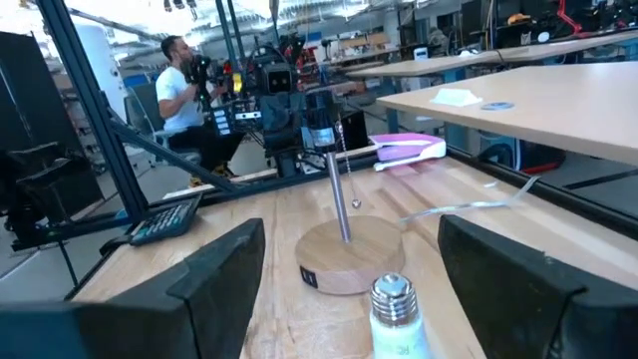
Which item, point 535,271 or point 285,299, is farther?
point 285,299

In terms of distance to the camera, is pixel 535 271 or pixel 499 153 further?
pixel 499 153

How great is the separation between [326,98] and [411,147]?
43.6cm

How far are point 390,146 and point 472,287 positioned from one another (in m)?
0.709

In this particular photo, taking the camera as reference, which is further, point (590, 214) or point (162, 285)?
point (590, 214)

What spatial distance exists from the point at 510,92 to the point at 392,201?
2.294ft

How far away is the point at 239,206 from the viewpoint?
70.2cm

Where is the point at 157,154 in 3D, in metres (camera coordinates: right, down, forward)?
(-0.378, -0.059, 0.755)

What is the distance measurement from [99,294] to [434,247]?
1.603 ft

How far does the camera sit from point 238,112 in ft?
1.937

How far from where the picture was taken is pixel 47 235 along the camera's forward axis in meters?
0.766

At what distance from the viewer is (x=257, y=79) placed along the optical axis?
1.894ft

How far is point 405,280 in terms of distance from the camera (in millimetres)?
199

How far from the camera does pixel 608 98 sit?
70.8cm

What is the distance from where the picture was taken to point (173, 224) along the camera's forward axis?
62.3cm

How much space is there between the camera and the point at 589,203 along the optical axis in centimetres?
43.2

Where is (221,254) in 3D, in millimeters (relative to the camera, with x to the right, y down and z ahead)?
(-23, 18, 78)

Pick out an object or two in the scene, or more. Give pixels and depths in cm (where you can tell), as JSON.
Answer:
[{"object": "bulb", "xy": [398, 309], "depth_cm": 19.0}, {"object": "person", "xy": [184, 95]}]
